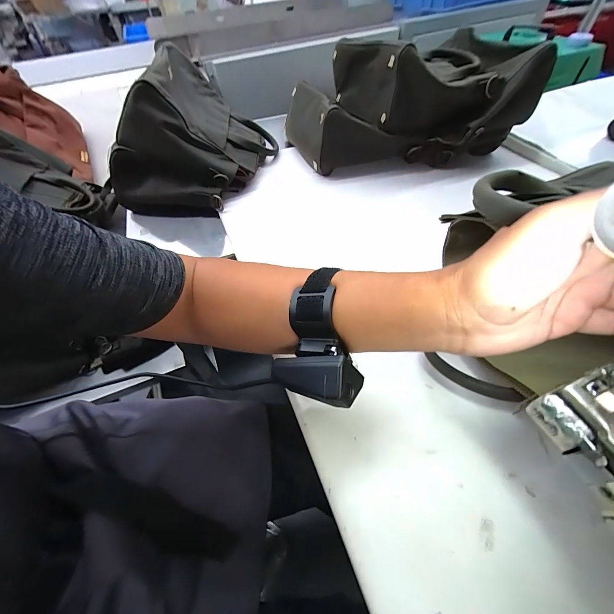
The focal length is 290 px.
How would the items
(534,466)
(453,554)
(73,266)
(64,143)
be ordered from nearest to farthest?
(73,266)
(453,554)
(534,466)
(64,143)

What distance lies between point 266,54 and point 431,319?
108.7 centimetres

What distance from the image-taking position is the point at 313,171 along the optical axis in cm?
56.4

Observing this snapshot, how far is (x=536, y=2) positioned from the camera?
1207mm

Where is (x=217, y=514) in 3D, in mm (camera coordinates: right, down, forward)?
(-110, 253, 355)

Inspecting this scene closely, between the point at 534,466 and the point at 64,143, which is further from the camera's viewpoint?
the point at 64,143

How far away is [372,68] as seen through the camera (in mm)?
504

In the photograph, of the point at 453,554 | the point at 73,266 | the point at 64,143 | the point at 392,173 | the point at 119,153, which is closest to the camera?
the point at 73,266

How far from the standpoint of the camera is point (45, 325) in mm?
203

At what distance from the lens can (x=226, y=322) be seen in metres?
0.258

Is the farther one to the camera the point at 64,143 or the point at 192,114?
the point at 64,143

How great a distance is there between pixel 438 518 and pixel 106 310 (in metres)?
0.302

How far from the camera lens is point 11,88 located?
65.0 centimetres

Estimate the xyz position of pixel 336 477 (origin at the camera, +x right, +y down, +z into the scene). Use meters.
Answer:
(0.026, 0.148, 0.252)

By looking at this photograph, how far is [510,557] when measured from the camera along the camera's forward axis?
21.3cm

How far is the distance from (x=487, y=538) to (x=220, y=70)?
121.4 centimetres

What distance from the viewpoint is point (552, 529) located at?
221 mm

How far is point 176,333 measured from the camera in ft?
0.919

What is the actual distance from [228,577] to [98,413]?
26.0 centimetres

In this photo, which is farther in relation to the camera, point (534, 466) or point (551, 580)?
point (534, 466)

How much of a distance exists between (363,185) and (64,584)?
2.044 ft

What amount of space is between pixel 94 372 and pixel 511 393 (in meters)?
0.778

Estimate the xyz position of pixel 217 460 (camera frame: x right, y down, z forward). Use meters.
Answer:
(-0.109, 0.186, 0.353)
